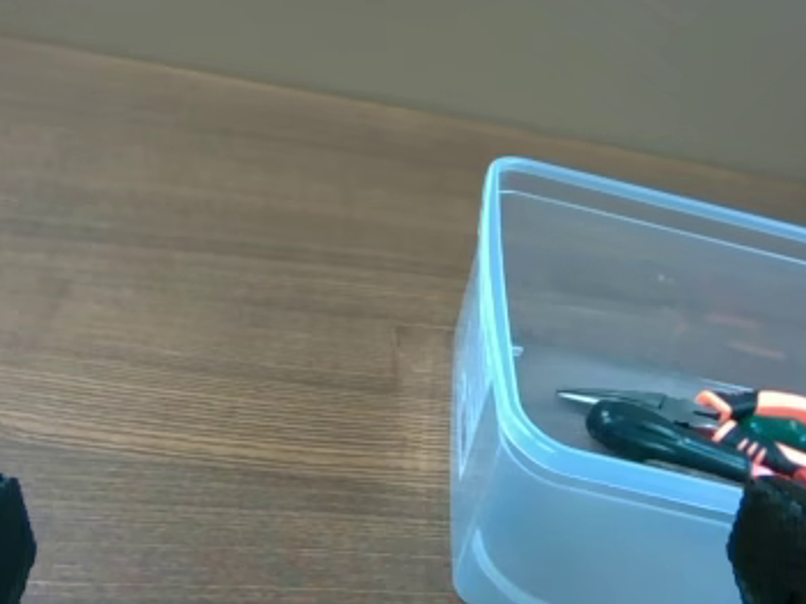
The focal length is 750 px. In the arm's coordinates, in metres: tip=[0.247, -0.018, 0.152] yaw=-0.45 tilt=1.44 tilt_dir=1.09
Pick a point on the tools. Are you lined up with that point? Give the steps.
Tools: pixel (754, 439)
Where the gripper would land if lowered vertically: below the image
Error right in the image ≈ 0.217 m
Error up in the image ≈ 0.188 m
Image right, in the arm's axes = (cos(yaw), sin(yaw)) = (cos(-0.45), sin(-0.45)) = (0.900, -0.435)
Image up, in the arm's axes = (-sin(yaw), cos(yaw)) = (0.435, 0.900)
Move = error right × image right + error up × image up = 0.217 × (0.900, -0.435) + 0.188 × (0.435, 0.900) = (0.277, 0.075) m
Goal = tip + move = (0.247, -0.018) + (0.277, 0.075) = (0.524, 0.057) m
Distance to move = √(0.277² + 0.075²) = 0.287 m
Lined up (within 0.02 m)? 0.287 ≥ 0.02, so no
